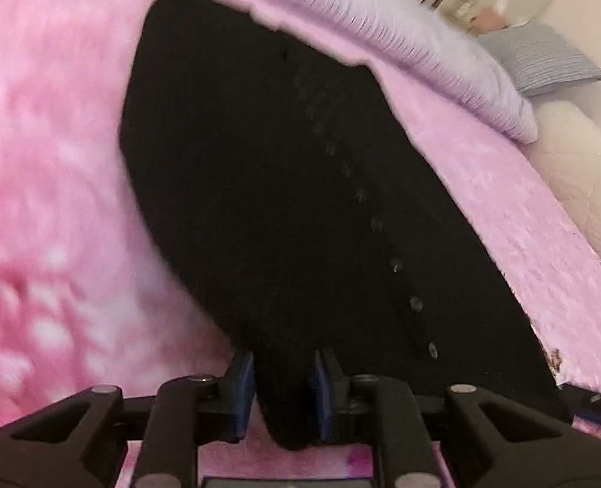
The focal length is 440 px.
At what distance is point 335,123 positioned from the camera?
0.493 metres

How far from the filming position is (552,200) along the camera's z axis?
3.543ft

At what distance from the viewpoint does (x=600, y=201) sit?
1.078 m

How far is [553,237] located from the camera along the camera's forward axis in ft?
2.759

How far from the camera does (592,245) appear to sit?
1063 millimetres

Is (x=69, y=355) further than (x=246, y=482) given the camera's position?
Yes

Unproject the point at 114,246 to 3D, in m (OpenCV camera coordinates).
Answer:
(-0.098, 0.001, 0.220)

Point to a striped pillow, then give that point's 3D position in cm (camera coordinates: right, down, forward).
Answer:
(546,56), at (83.5, -63.7, 124.3)

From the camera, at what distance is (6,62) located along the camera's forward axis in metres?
0.266

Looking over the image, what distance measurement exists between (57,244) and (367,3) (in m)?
0.929

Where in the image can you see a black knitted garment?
(286,181)

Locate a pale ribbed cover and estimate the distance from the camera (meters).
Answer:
(357, 9), 0.890 meters

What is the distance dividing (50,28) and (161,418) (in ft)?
1.311

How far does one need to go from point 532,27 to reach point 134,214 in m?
1.682

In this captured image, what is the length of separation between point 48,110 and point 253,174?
0.156 metres

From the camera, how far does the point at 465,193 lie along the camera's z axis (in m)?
0.664

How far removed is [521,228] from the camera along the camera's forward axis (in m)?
0.730

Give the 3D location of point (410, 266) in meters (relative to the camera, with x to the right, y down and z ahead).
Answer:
(0.088, 0.017, 0.348)

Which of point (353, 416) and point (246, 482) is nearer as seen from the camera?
point (246, 482)

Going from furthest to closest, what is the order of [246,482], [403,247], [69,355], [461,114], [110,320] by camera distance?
1. [461,114]
2. [403,247]
3. [110,320]
4. [69,355]
5. [246,482]
